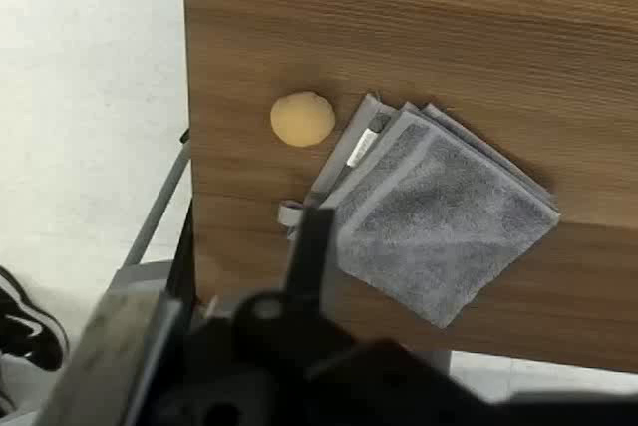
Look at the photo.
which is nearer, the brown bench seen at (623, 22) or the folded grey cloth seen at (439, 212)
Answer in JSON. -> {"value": "brown bench"}
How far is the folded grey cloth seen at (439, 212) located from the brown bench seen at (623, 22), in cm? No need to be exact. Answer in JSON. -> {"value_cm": 22}
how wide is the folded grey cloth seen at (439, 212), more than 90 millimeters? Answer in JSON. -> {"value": true}
